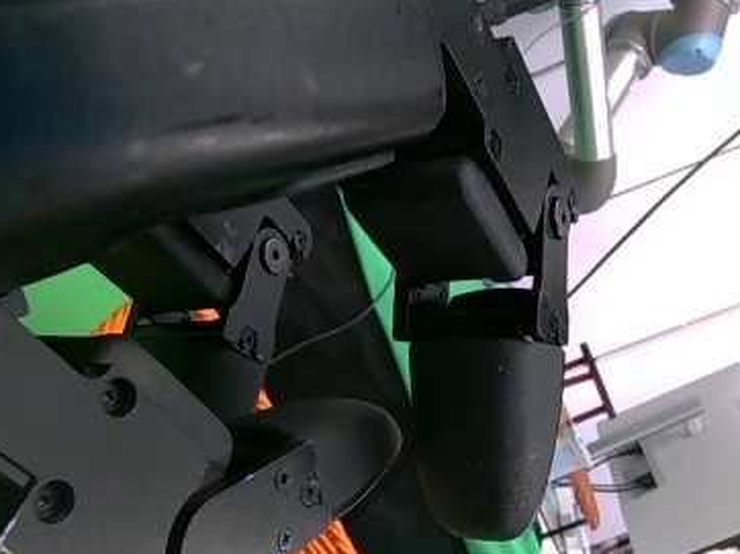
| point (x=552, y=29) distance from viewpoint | 70.6 inches |
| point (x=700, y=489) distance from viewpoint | 50.7 inches |
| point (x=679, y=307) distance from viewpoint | 75.4 inches |
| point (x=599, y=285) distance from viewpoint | 76.5 inches |
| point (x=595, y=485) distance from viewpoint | 56.4 inches |
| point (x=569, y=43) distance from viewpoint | 53.5 inches |
